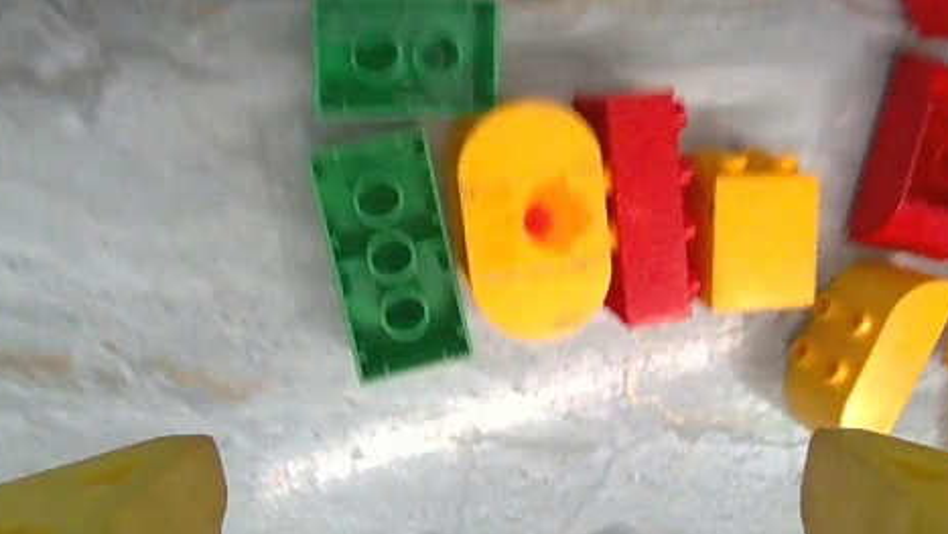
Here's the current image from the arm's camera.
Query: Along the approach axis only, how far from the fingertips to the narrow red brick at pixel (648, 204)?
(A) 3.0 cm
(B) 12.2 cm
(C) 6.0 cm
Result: (B)
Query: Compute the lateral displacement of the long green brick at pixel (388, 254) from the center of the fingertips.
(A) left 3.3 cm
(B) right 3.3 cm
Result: (A)
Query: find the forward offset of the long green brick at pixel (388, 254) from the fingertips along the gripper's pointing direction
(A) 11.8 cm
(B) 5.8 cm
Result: (A)
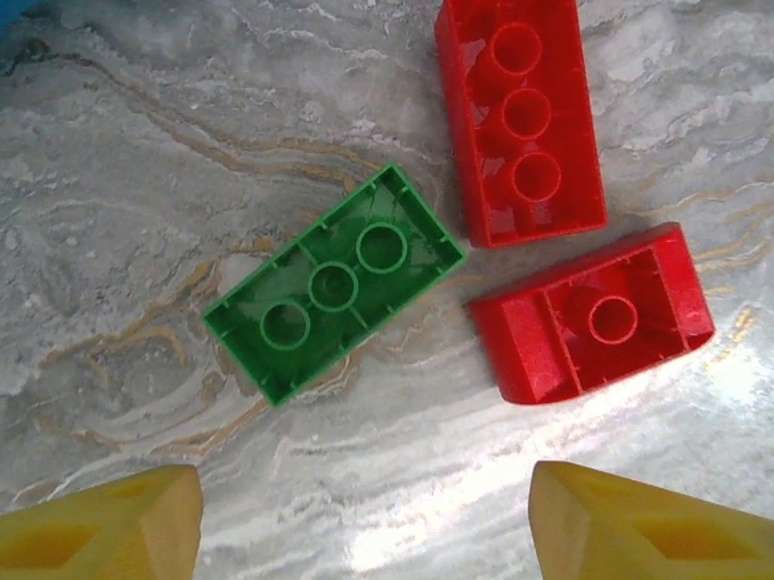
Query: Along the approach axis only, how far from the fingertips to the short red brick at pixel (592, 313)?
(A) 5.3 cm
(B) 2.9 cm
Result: (A)
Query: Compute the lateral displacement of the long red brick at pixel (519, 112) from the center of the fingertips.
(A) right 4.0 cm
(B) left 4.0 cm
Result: (A)
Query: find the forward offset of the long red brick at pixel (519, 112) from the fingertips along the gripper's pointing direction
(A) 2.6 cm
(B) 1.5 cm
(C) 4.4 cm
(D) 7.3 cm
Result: (D)
